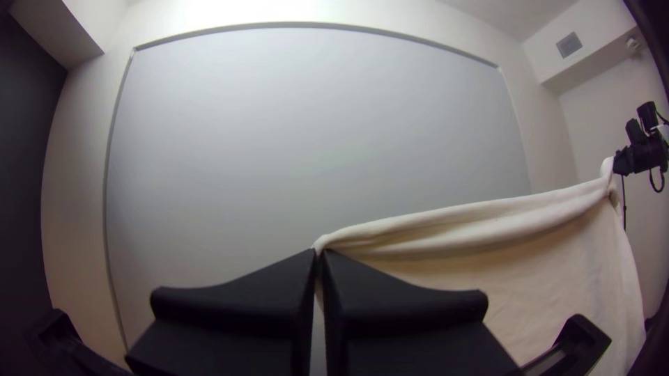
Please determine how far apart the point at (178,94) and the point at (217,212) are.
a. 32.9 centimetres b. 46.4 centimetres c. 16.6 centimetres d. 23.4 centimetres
b
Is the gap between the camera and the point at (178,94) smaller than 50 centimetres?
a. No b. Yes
a
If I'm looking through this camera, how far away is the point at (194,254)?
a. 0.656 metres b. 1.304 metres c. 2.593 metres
a
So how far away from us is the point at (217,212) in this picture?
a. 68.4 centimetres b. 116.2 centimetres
a
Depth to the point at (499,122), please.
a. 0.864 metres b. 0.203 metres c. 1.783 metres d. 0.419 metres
a
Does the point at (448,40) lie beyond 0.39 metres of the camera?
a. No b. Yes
b
